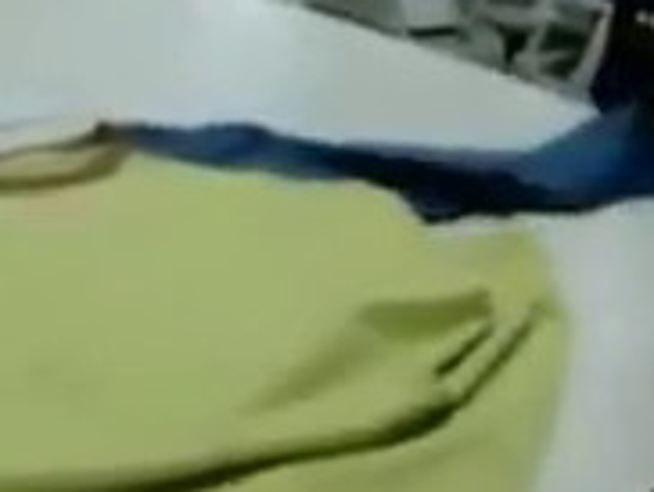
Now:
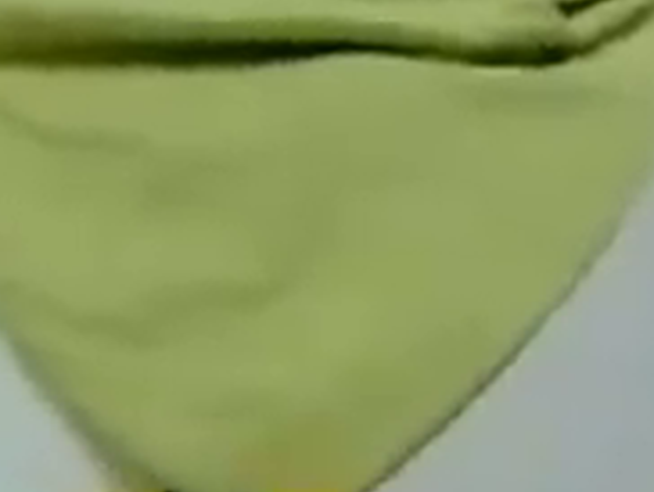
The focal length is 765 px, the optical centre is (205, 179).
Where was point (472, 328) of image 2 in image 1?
out of view
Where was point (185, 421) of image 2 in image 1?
out of view
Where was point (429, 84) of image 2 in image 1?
[339, 475]
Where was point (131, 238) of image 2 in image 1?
out of view
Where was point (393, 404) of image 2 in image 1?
out of view
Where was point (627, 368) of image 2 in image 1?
out of view
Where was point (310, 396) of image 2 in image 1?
out of view
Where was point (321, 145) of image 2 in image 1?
out of view
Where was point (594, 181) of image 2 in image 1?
out of view
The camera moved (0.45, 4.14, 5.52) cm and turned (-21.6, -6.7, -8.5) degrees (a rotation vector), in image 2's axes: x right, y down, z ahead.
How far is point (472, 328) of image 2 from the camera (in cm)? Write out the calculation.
Match in image 1: out of view, so can't triangulate
Estimated depth ≈ 15.9 cm
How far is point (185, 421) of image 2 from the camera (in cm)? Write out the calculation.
Match in image 1: out of view, so can't triangulate
Estimated depth ≈ 13.6 cm
